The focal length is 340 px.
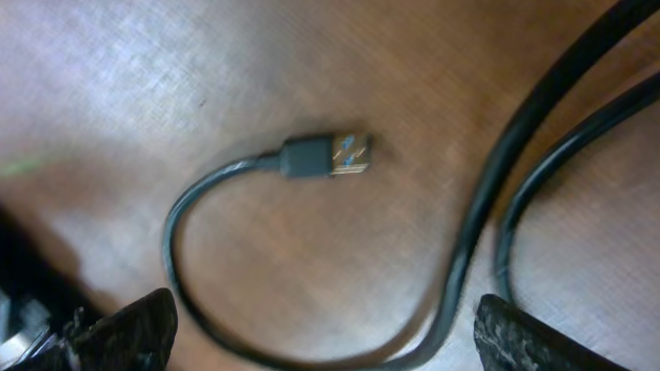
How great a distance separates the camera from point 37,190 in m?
0.21

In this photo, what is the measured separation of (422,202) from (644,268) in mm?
66

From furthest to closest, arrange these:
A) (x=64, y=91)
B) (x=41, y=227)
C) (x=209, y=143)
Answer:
(x=41, y=227) > (x=64, y=91) > (x=209, y=143)

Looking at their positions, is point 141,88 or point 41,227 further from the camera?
point 41,227

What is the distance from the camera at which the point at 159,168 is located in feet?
0.54

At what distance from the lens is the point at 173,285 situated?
0.19m

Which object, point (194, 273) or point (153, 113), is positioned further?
point (194, 273)

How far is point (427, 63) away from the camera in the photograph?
10.4 cm

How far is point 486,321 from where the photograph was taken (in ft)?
0.29

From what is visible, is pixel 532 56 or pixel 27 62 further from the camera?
pixel 27 62

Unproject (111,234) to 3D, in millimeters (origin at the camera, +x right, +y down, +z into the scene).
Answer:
(-128, 29, 197)

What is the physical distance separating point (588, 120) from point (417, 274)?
0.241ft

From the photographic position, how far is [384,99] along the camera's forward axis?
0.368 feet

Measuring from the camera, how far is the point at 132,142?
0.16 metres

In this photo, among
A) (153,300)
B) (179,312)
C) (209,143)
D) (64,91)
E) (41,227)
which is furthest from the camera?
(41,227)

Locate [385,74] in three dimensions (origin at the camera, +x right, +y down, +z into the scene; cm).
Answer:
(1.8, -3.6, 10.9)

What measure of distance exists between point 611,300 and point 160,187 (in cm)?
18.6

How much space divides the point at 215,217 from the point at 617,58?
0.507 feet

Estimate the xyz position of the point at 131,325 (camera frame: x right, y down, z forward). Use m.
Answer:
(-0.044, 0.031, 0.074)

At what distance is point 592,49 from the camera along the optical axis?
0.09 m

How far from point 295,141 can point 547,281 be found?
0.322 feet

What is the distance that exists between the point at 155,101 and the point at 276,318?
0.381 ft

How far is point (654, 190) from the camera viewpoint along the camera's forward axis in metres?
0.09
